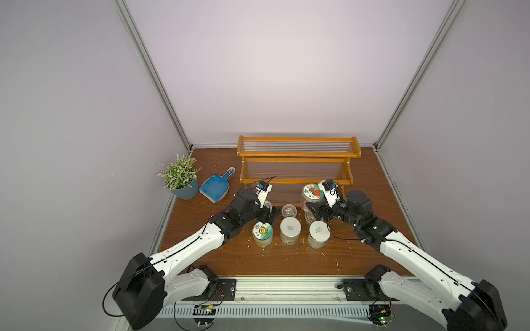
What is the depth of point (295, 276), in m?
0.78
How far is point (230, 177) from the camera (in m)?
1.07
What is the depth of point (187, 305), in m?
0.73
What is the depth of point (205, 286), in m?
0.63
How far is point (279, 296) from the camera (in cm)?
73.8
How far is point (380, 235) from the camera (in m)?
0.55
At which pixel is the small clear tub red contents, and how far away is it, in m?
(288, 210), 0.894 m
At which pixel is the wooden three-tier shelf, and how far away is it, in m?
(278, 162), 0.959 m
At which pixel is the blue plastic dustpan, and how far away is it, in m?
(215, 187), 1.048 m
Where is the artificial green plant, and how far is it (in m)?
(179, 173), 0.890 m
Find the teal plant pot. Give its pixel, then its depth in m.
(188, 192), 0.915 m
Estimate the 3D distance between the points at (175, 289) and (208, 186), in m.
0.58
